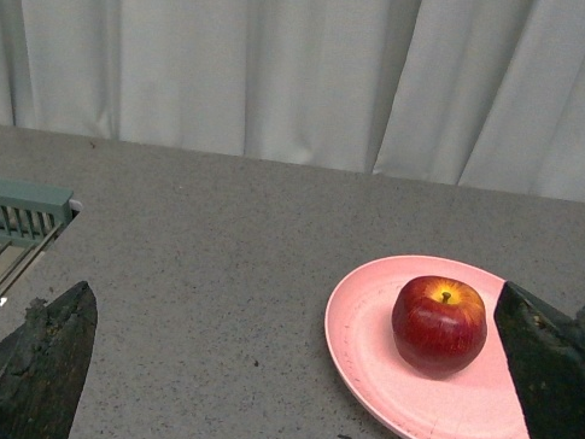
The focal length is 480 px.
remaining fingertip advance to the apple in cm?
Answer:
Looking down the gripper's axis, the fingertips are behind the apple by 21.7 cm.
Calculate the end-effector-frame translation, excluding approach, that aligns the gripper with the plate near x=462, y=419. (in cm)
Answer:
To point right at the plate near x=462, y=419, I need to shift 16.7 cm right and 27.7 cm down.
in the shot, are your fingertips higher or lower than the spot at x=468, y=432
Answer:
The fingertips are higher in the shot.
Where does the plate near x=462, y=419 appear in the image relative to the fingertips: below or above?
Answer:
In the image, the plate near x=462, y=419 is below the fingertips.
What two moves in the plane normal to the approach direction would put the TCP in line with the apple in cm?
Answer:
The horizontal and vertical correction to target the apple is 14.6 cm right and 20.0 cm down.
